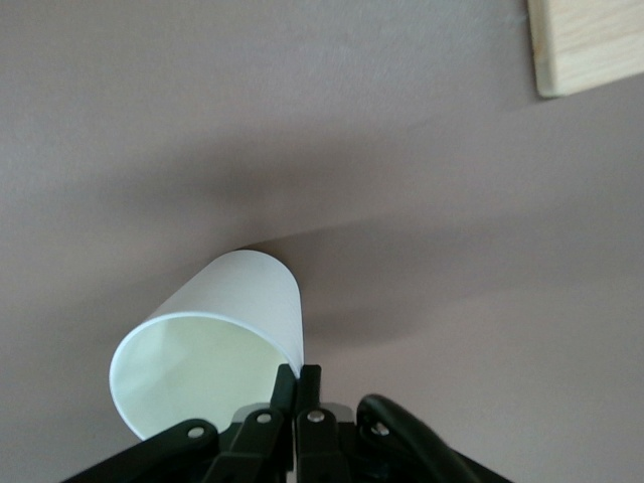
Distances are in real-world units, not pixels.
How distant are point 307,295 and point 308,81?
0.114 metres

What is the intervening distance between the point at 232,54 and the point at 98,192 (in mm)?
101

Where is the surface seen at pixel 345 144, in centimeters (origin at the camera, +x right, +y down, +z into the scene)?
(1.1, -4.9, 19.5)

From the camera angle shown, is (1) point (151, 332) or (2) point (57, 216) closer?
(1) point (151, 332)

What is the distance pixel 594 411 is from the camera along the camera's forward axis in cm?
25.0

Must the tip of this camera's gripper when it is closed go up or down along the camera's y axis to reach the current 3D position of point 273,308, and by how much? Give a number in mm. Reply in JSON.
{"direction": "up", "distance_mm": 33}

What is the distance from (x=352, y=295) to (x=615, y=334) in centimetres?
16.0

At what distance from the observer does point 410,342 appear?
0.766ft

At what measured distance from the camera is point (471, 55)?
18.1 cm

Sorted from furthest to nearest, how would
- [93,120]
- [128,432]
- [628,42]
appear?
[128,432] → [93,120] → [628,42]

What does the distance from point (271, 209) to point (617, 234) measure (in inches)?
7.40

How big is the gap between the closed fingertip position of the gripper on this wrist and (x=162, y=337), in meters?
0.068

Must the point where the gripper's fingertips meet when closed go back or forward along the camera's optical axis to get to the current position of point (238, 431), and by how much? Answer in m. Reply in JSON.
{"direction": "back", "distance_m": 0.052}

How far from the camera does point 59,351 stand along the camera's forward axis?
0.777 ft

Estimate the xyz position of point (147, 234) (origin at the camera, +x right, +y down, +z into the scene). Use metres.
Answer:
(-0.096, -0.004, 0.211)

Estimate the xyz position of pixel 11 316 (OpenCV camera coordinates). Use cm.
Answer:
(-18.6, 4.4, 22.9)

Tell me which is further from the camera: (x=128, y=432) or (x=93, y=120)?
(x=128, y=432)

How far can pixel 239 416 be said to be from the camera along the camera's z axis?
0.418 ft

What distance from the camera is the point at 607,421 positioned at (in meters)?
0.253

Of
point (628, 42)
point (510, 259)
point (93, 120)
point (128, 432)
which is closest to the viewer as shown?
point (628, 42)

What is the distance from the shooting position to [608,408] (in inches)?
9.81

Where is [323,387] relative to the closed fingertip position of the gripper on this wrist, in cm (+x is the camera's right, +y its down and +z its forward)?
(1.0, 3.2, 8.1)

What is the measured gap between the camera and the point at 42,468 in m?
0.269

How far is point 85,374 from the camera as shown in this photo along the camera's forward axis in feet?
0.796

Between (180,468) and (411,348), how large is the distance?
162 mm

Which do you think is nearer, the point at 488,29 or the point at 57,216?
the point at 488,29

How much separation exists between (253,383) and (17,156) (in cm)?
16.7
